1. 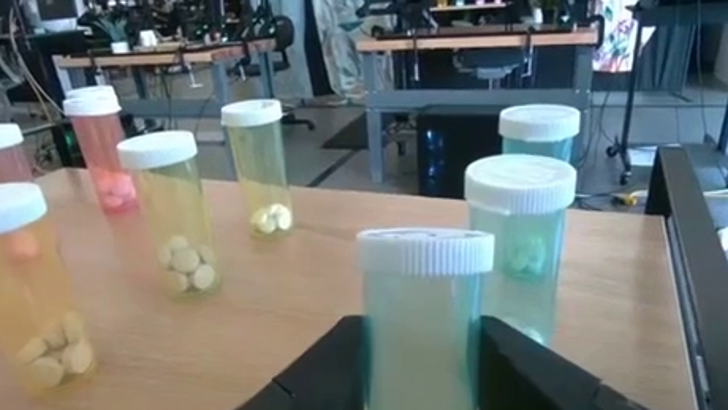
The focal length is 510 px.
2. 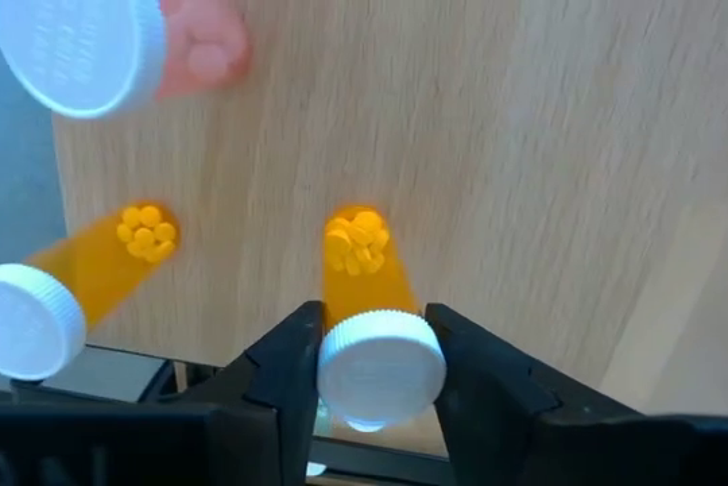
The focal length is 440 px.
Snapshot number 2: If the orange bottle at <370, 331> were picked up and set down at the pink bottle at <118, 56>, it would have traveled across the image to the left.
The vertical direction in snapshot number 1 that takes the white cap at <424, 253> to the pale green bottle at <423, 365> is down.
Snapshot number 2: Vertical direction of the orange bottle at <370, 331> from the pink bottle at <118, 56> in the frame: down
